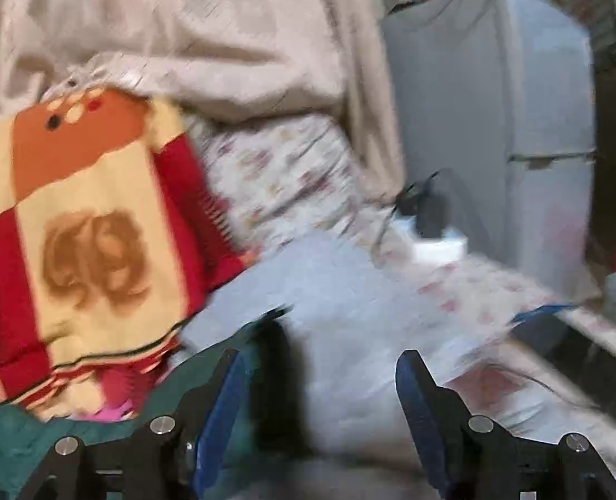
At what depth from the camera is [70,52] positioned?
572mm

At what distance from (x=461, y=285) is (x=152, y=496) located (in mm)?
435

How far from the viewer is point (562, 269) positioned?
79.0cm

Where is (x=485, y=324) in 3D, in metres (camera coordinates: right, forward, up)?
(0.193, 0.333, -0.080)

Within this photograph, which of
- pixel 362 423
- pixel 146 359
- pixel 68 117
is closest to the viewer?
pixel 362 423

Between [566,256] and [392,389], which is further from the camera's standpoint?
[566,256]

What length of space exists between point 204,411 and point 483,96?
0.743 metres

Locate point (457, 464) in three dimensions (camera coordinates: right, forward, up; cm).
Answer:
(3.3, 6.1, -4.8)

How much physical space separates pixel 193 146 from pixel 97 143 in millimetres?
155

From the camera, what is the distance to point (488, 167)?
0.653 m

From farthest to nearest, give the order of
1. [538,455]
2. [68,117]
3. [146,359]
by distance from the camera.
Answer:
[68,117], [146,359], [538,455]

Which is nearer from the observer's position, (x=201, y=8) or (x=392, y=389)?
(x=392, y=389)

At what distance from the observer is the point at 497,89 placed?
0.562 metres

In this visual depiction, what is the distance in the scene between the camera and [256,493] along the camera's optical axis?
0.151 metres

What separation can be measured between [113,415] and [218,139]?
44.3 centimetres

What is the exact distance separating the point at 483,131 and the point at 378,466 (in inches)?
27.34

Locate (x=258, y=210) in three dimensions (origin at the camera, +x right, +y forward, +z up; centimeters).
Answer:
(-7.4, 51.1, 5.9)

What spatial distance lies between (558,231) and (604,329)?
576mm

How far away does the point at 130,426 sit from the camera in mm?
307

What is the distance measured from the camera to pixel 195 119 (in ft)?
1.607

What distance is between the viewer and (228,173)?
510 mm

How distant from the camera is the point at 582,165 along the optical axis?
673 mm

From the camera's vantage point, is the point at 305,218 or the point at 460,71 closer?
the point at 305,218
